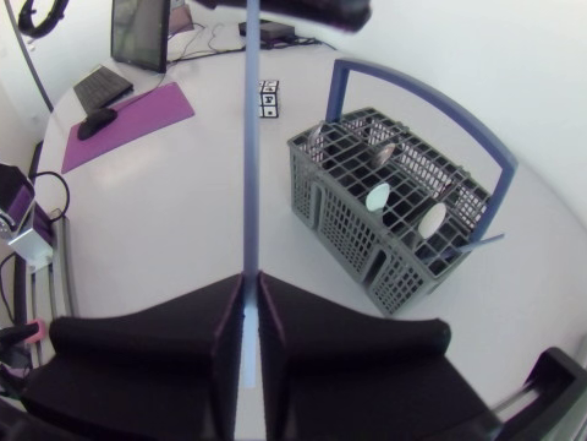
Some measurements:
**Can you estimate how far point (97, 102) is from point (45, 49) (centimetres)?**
197.0

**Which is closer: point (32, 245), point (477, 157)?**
point (32, 245)

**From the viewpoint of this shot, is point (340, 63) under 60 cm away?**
yes

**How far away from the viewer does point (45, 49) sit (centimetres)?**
130.9

